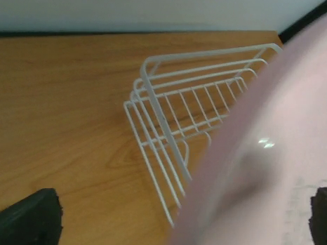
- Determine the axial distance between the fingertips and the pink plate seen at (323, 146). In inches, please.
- Approximately 1.3 in.
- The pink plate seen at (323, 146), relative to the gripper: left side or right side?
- right
